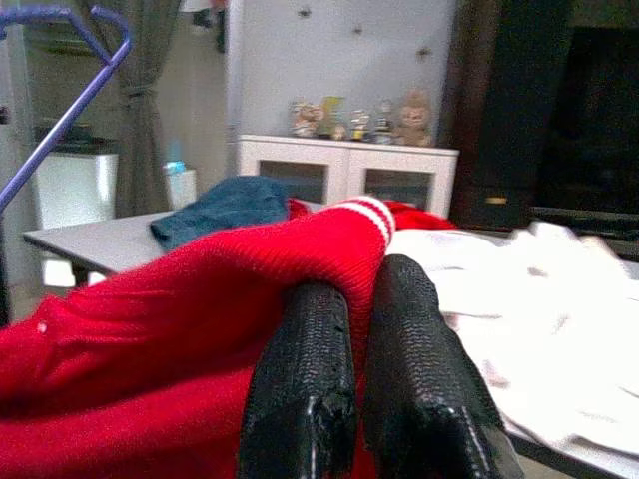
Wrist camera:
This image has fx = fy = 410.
Input: 0.26m — is the spot at x=90, y=431 closer than that to the camera? Return a boolean.
Output: true
Input: Find the difference in distance from the camera, the spot at x=521, y=365 versus the red garment at pixel x=199, y=300. Roughly is fine.
Output: 0.24m
Input: What's the z-distance of the spot at x=24, y=386 from the camera? Roughly is fine.
Output: 0.12m
Input: What's the camera depth reading for the spot at x=83, y=462? Roughly is fine.
Output: 0.10m
Input: Tell me the distance from the camera to the spot at x=52, y=321. Roughly is fine.
Output: 0.12m
Input: How far does the camera sit from the spot at x=305, y=267? Roughly is fine.
Output: 0.08m
Input: How far from the camera would you say the spot at x=36, y=369 is? Roughly is fine.
Output: 0.12m
